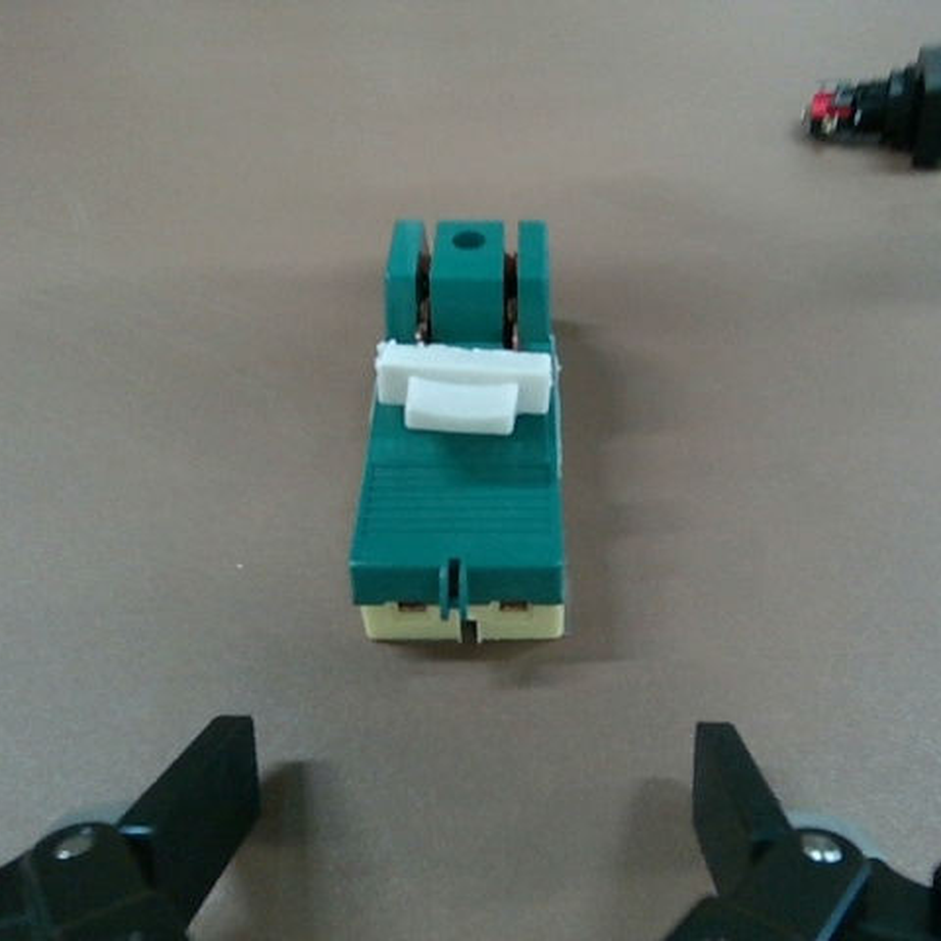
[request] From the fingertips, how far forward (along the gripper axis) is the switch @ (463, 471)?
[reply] 0.7cm.
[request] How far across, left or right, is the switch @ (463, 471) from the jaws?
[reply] 0.3cm to the left.
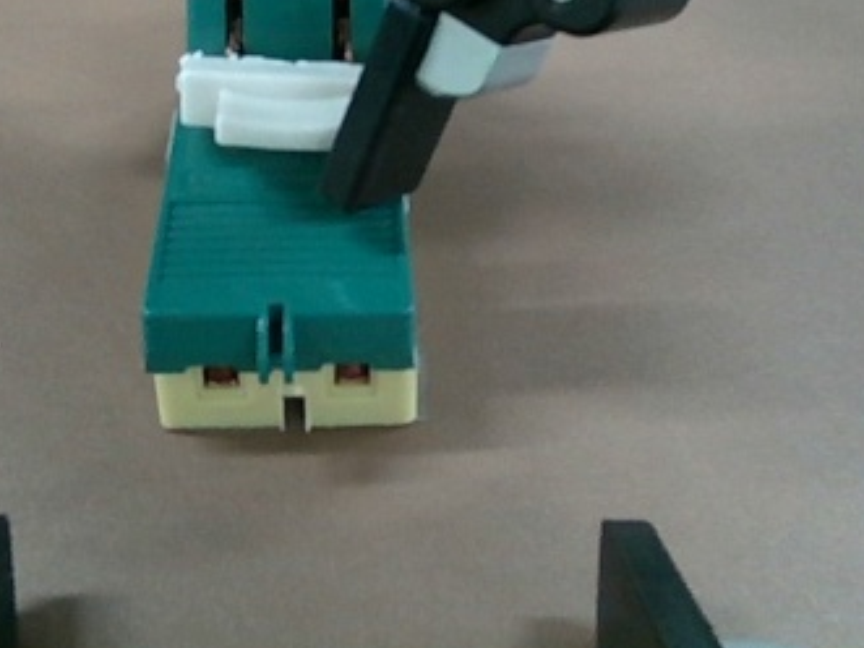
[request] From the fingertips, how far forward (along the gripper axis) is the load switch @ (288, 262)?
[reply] 0.7cm.
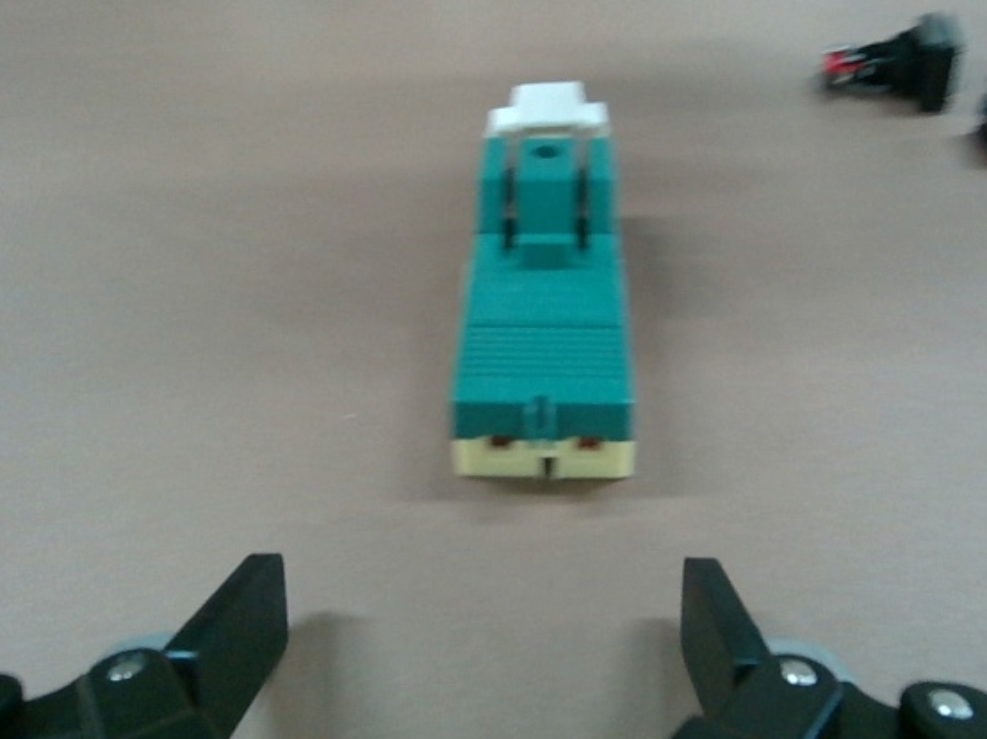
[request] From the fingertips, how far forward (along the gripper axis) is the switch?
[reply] 2.2cm.
